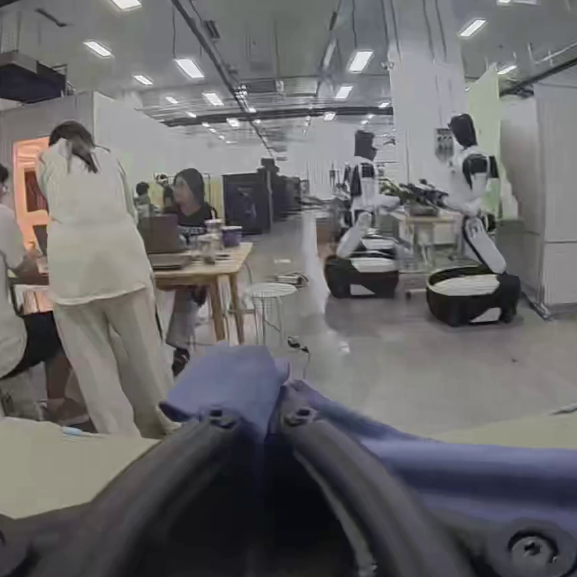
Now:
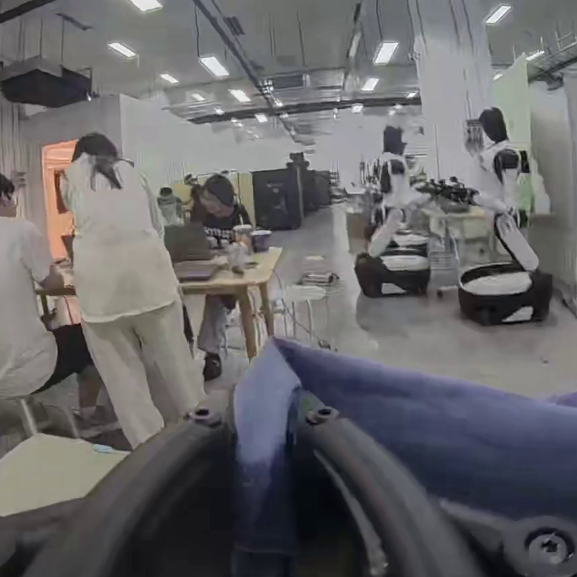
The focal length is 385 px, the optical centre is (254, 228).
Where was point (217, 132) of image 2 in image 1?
[189, 135]
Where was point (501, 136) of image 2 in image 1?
[471, 142]
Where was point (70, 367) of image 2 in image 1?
[38, 356]
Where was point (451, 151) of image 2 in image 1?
[421, 159]
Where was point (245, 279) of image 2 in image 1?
[216, 269]
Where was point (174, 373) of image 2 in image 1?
[145, 366]
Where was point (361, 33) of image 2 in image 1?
[336, 42]
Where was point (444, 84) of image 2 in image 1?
[416, 92]
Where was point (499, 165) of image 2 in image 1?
[468, 168]
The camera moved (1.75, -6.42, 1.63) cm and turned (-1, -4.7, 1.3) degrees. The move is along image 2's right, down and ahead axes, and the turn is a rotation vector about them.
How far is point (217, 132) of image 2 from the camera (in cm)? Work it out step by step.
Match in image 1: (189, 135)
Lens distortion: small
With the camera's turn undone = (189, 135) rotated by (1, 4.7, -1.3) degrees = (219, 130)
Shift in x = 219 - 217 = 2 px, too small to triangulate
Estimated depth: about 761.8 cm
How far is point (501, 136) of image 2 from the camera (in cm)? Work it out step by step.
Match in image 1: (471, 142)
Lens distortion: too large to triangulate
Estimated depth: about 232.4 cm
